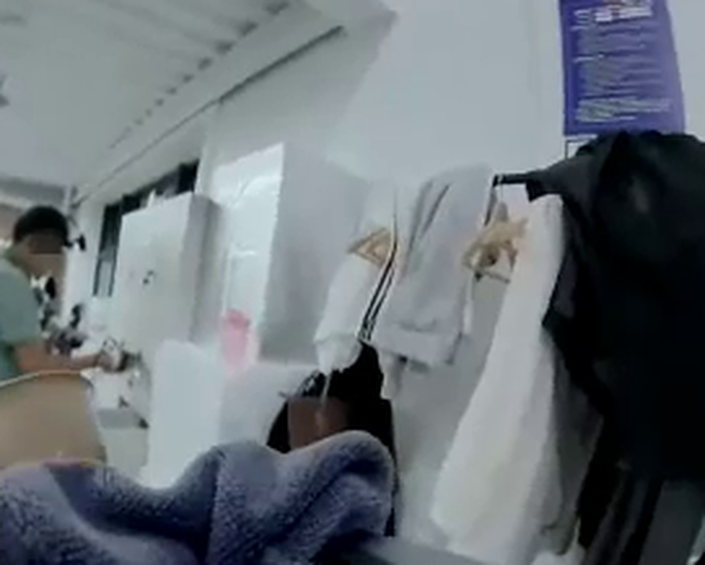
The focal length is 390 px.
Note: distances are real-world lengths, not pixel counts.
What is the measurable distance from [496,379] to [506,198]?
44.1cm

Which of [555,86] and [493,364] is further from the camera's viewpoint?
[555,86]

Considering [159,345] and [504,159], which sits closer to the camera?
[504,159]

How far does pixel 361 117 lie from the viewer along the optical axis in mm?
1458

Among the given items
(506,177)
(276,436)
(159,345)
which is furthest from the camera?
(159,345)

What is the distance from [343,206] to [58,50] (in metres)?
2.170

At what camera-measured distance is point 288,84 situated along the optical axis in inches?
70.73

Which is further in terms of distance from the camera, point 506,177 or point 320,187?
point 320,187

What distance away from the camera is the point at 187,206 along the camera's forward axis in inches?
52.64

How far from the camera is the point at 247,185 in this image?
1.239m

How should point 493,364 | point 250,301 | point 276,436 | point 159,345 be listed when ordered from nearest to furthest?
point 493,364, point 276,436, point 250,301, point 159,345

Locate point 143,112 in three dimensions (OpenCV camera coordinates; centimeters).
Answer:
(-158.9, -141.3, 275.9)

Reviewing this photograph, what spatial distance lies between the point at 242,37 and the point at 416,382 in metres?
1.971

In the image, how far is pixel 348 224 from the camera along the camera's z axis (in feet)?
4.432

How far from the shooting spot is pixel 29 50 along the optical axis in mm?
1783

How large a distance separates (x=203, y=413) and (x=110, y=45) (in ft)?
7.380

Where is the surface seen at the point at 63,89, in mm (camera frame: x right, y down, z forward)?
(-2006, -1505, 2269)

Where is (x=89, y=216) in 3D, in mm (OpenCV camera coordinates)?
(-3035, -876, 3961)

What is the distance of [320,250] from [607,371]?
901 mm

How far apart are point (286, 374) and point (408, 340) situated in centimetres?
41.2

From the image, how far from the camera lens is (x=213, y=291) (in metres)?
1.341

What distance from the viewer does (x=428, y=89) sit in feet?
4.193

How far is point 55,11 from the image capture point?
1527 mm
